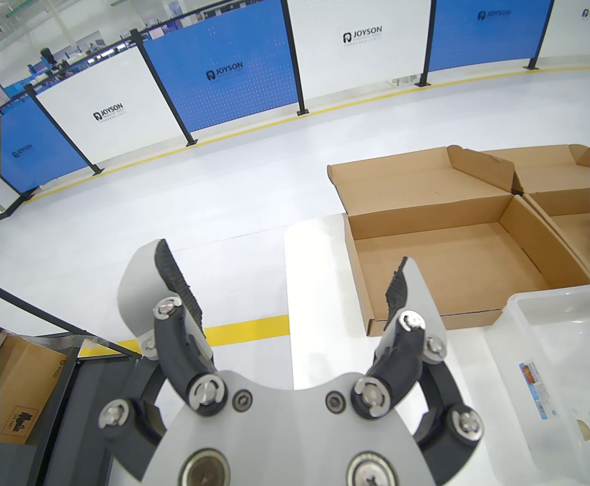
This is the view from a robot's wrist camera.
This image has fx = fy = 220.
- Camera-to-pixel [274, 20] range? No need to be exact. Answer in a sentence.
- I'd estimate 1.9 m.
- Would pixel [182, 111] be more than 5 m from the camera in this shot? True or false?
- False.
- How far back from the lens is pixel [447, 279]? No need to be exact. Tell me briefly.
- About 0.4 m from the camera.
